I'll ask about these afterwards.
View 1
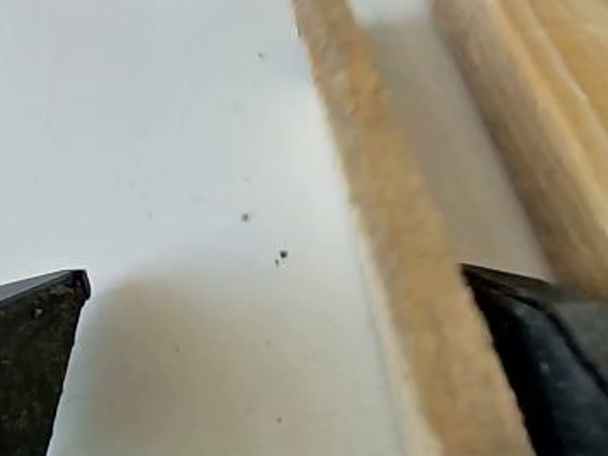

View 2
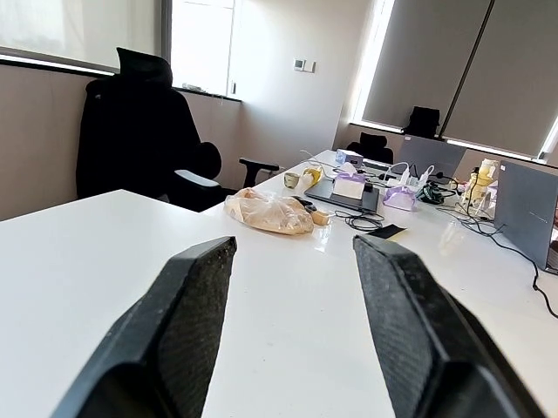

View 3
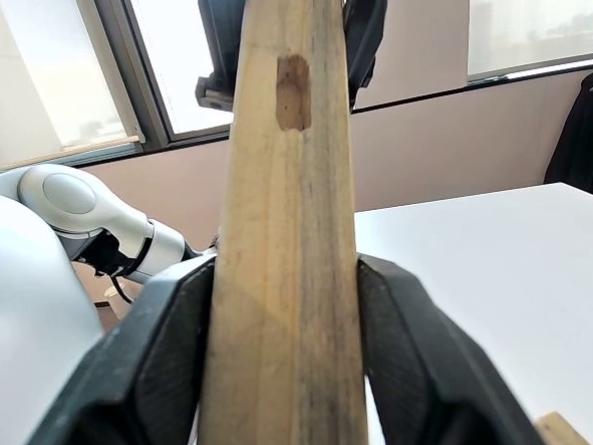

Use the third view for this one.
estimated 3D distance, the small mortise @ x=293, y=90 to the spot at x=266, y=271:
2.7 in.
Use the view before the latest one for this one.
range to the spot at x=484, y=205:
39.4 in.
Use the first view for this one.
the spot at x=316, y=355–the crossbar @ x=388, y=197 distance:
1.2 in.
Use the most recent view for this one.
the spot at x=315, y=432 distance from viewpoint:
2.7 in.
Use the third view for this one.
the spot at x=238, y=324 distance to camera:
3.1 in.
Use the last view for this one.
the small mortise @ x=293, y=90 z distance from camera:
4.5 in.
